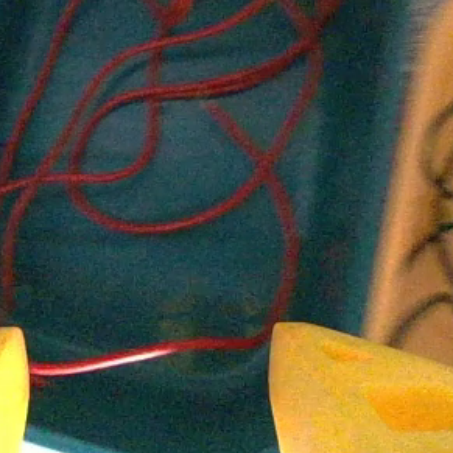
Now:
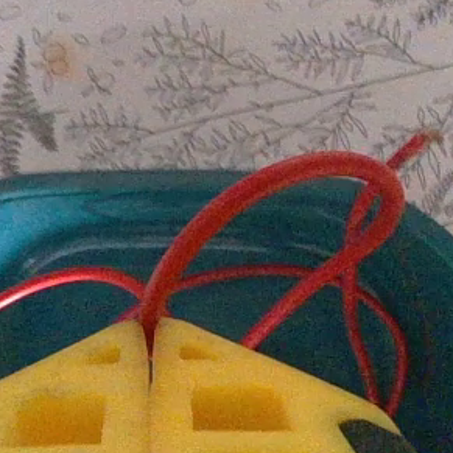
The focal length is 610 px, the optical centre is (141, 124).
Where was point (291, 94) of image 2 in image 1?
out of view
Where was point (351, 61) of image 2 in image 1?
out of view
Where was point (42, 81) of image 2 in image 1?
out of view
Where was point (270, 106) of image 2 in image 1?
out of view
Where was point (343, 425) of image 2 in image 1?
on the gripper
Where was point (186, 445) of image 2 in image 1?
on the gripper
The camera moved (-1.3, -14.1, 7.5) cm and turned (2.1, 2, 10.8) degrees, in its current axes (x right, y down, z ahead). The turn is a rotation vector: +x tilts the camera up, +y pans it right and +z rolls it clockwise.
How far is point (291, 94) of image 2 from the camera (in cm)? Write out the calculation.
Match in image 1: out of view, so can't triangulate
Estimated depth: about 22.2 cm
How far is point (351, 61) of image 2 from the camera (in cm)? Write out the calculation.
Match in image 1: out of view, so can't triangulate
Estimated depth: about 22.1 cm
